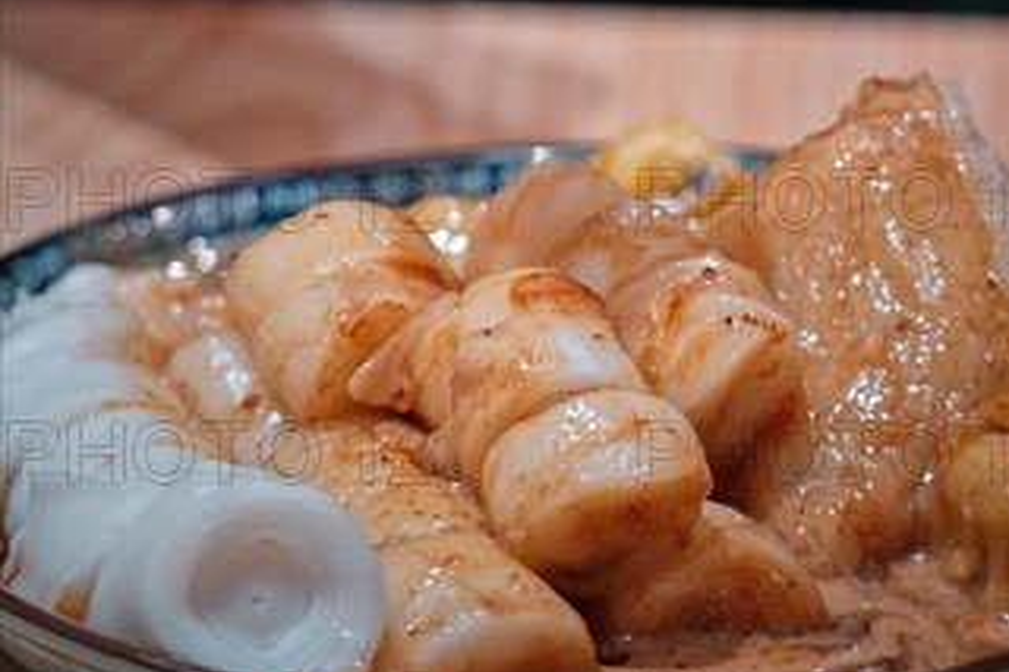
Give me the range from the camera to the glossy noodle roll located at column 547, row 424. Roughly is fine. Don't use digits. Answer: Twenty-three inches
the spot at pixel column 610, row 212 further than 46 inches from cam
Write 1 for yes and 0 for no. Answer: 0
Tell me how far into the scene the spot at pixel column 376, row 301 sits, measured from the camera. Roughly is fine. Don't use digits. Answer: Twenty-five inches
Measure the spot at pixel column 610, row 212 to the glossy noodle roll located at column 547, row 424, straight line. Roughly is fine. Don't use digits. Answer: Three inches
